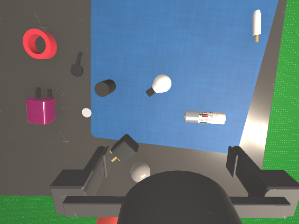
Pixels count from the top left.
- Please determine how far apart the key near <77, 66> and the bulb near <160, 85> are.
(a) 156mm
(b) 85mm
- (a) 156mm
- Please determine how far apart the ball near <139, 171> and the cylinder near <105, 87> are.
(a) 99mm
(b) 170mm
(c) 58mm
- (b) 170mm
- Please determine how far apart the plug near <124, 148> and the coin near <86, 112> are.
(a) 327mm
(b) 223mm
(c) 104mm
(d) 152mm
- (c) 104mm
- Please determine how far apart the spot at <117, 139> and the battery near <204, 117> are.
(a) 264mm
(b) 177mm
- (b) 177mm
